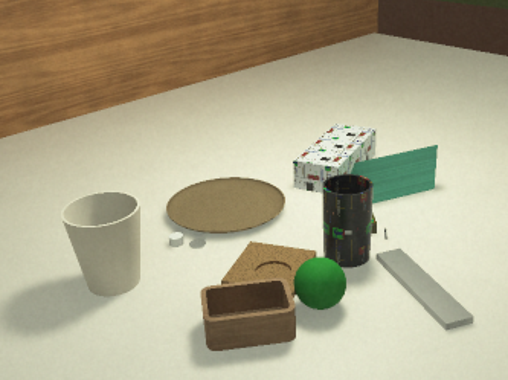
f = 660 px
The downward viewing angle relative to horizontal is 26°.
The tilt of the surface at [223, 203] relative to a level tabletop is 0°.
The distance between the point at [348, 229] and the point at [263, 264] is 11.2 centimetres.
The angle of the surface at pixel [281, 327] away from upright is 0°.
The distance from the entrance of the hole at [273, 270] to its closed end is 0.4 centimetres.
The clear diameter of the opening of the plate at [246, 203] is 16.6 centimetres.
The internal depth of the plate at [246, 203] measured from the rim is 0.9 centimetres.
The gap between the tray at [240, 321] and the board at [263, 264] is 1.8 centimetres.
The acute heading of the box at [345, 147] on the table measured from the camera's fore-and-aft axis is 30°.
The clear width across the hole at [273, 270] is 4.3 centimetres.
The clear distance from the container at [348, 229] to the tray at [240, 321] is 10.2 centimetres.
